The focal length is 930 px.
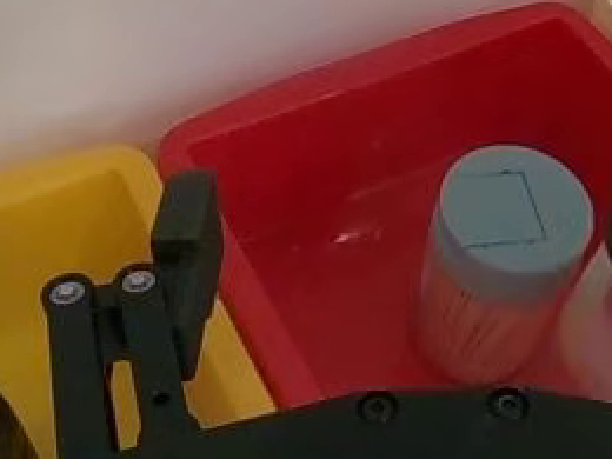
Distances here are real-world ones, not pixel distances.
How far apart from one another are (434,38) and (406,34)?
0.016 meters

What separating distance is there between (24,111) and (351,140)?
0.121 meters

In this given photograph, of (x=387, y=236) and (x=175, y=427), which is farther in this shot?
(x=387, y=236)

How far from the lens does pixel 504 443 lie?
0.357 ft

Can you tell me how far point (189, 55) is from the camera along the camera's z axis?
0.328 m

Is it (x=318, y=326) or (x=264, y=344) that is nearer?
(x=264, y=344)

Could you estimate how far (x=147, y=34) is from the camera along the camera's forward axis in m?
0.313

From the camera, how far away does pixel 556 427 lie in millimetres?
110

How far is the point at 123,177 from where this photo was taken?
0.313 meters

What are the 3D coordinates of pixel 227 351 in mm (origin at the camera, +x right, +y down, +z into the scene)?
(-22, 34, 275)

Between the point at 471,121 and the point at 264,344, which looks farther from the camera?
the point at 471,121

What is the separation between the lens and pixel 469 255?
0.280m

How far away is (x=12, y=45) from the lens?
29.2 cm

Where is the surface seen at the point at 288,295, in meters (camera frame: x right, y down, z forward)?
(-0.006, 0.024, 0.365)

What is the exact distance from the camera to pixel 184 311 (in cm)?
15.1

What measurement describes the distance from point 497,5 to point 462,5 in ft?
0.068

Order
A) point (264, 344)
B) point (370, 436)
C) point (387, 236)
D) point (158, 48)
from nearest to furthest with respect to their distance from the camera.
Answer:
point (370, 436), point (264, 344), point (158, 48), point (387, 236)

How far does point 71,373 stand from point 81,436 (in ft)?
0.040

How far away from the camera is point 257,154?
0.343 meters

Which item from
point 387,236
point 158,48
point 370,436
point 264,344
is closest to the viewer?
point 370,436

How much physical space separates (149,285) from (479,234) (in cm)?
15.1

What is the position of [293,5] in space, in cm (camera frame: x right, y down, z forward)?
(-0.5, -8.1, 33.3)
